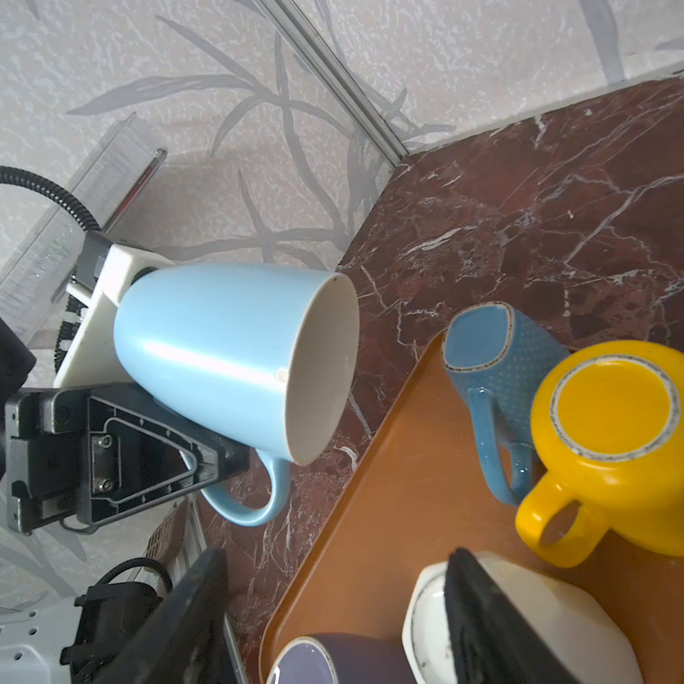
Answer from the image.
Prompt: When shrinking the frame from the right edge only, which survives the crop longest, the upside-down yellow mug at (627, 438) or the upside-down speckled blue mug at (496, 355)? Return JSON.
Response: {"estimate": "the upside-down speckled blue mug"}

Prompt: Project the centers of the upside-down speckled blue mug at (496, 355) and the upside-down yellow mug at (627, 438) onto the image's horizontal axis. Which end of the resulting interval, left or right, comes from the upside-down yellow mug at (627, 438)? Return JSON.
Response: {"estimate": "right"}

